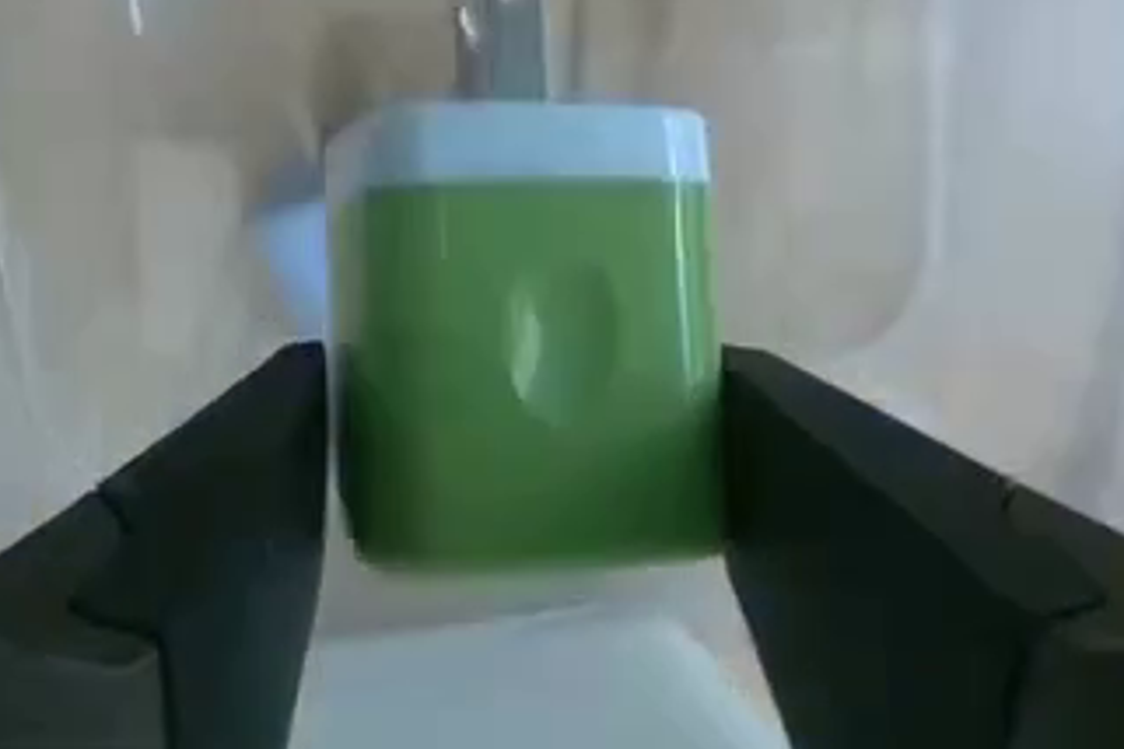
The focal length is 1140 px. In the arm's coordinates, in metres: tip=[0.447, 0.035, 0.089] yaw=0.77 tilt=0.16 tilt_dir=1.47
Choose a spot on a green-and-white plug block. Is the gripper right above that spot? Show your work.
Green-and-white plug block: at (523, 330)
Where the gripper would land: (545, 409)
Offset right in the image ≈ -0.004 m
Offset up in the image ≈ 0.011 m
Image right, in the arm's axes = (cos(yaw), sin(yaw)) = (cos(0.77), sin(0.77)) = (0.718, 0.696)
Image up, in the arm's axes = (-sin(yaw), cos(yaw)) = (-0.696, 0.718)
Move = offset right · image right + offset up · image up = -0.004 · (0.718, 0.696) + 0.011 · (-0.696, 0.718) = (-0.011, 0.005) m
New position = tip + move = (0.447, 0.035) + (-0.011, 0.005) = (0.436, 0.040) m
Distance to move = √((-0.011)² + 0.005²) = 0.012 m
Lined up (within 0.02 m)? 0.012 < 0.02, so yes
